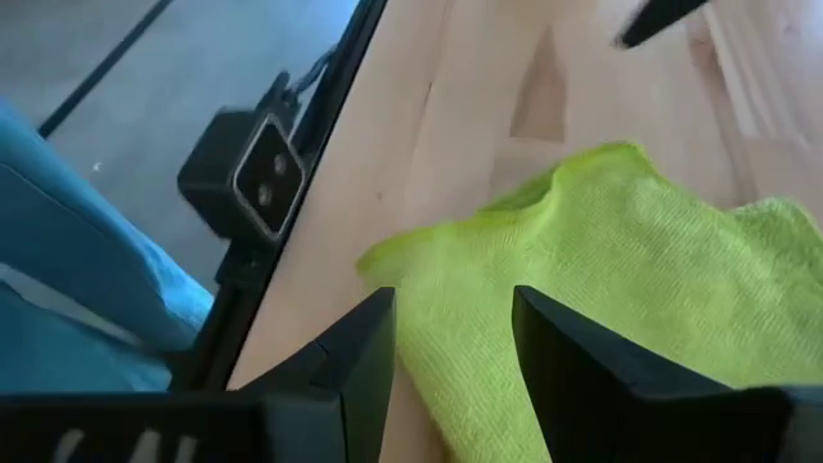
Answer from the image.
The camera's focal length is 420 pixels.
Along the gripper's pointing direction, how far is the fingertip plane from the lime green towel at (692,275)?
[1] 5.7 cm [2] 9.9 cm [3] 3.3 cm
1
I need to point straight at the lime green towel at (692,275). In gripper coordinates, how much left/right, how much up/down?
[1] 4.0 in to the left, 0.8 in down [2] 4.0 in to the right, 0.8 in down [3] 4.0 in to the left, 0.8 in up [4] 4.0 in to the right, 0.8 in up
2
